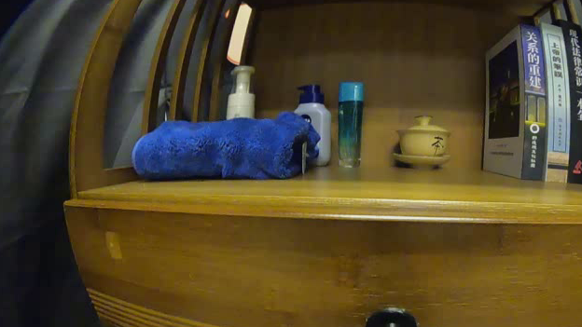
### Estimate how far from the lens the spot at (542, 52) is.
~10.6 inches

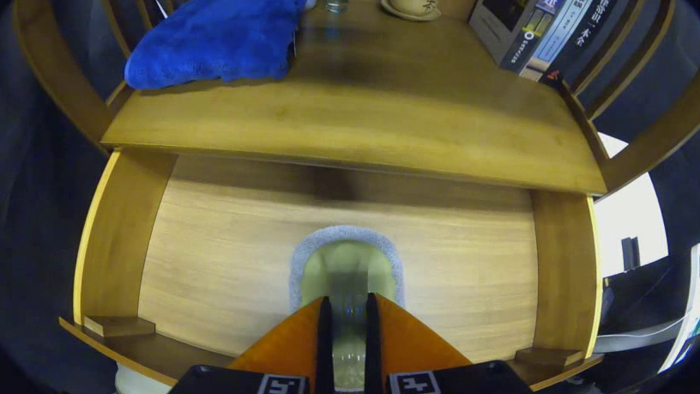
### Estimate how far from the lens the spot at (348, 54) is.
~10.5 inches

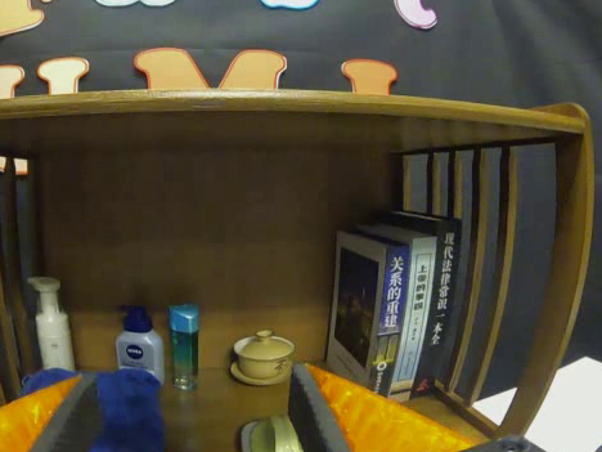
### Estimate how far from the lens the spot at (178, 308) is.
~19.9 inches

